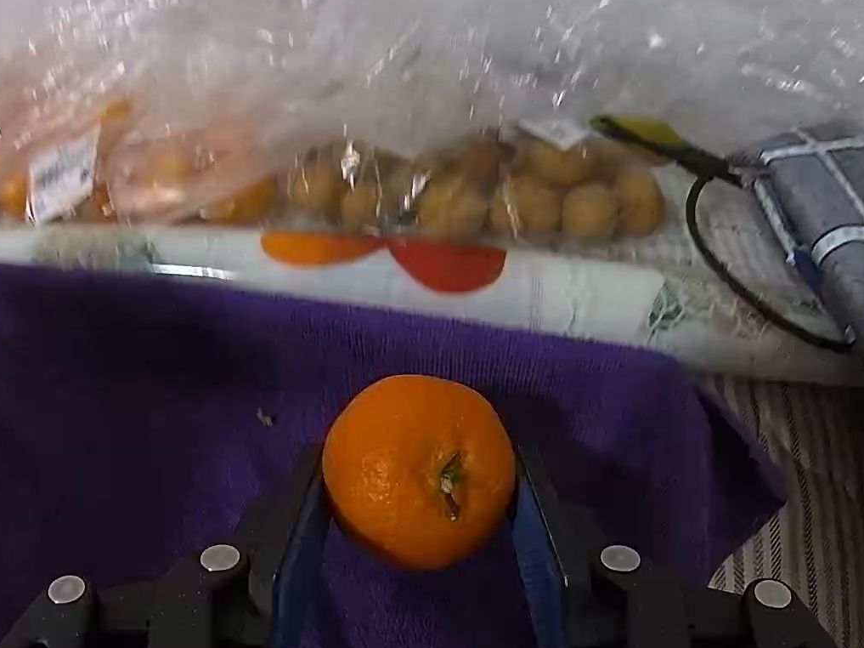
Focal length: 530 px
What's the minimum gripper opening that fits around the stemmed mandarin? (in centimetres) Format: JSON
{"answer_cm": 4.0}
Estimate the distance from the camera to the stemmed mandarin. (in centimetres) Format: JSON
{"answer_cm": 9.6}
